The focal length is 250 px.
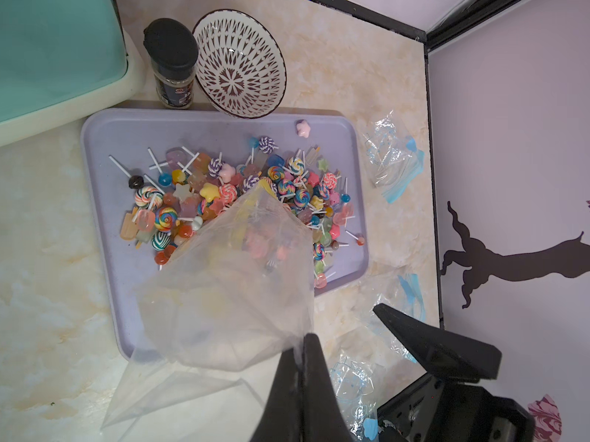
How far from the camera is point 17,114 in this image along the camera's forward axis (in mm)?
201

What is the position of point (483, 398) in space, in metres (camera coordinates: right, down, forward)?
(0.139, 0.122, 0.185)

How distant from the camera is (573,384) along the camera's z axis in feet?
1.55

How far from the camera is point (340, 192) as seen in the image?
0.43 meters

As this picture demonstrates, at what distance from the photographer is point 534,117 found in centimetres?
47.9

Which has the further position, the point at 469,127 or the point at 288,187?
the point at 469,127

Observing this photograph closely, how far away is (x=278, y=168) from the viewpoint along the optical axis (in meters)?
0.36

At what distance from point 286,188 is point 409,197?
30.8 centimetres

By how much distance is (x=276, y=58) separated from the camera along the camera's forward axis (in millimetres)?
312

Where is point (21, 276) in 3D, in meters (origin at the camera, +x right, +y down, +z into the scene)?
(-0.265, 0.050, 0.243)

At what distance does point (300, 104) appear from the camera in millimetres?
393

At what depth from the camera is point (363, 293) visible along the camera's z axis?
18.40 inches

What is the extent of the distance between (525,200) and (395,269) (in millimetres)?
298

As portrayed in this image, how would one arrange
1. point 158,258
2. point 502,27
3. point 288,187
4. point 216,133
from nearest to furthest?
point 158,258 → point 216,133 → point 288,187 → point 502,27

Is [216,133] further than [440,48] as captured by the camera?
No

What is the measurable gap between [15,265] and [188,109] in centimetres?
22.9

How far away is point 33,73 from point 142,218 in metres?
0.14

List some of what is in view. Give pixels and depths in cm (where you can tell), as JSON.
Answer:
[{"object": "clear bag", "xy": [232, 291]}, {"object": "candies", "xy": [209, 191], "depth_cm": 31.0}, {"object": "tray", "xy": [114, 133], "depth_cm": 27.2}]
